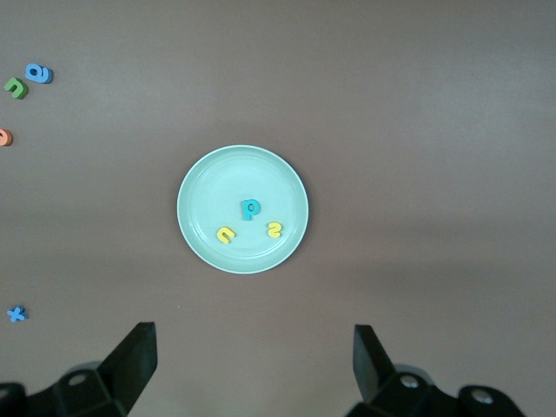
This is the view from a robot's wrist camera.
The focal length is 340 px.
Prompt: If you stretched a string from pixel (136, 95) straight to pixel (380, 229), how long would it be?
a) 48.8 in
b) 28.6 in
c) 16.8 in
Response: c) 16.8 in

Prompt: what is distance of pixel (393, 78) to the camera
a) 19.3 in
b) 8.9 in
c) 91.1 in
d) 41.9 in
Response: a) 19.3 in

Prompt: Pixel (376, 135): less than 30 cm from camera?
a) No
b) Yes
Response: a) No

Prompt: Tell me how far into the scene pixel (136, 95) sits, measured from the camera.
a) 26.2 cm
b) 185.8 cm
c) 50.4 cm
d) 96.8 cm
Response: c) 50.4 cm

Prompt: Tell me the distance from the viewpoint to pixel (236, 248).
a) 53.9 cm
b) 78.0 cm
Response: a) 53.9 cm

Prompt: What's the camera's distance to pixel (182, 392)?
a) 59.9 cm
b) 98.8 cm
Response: a) 59.9 cm

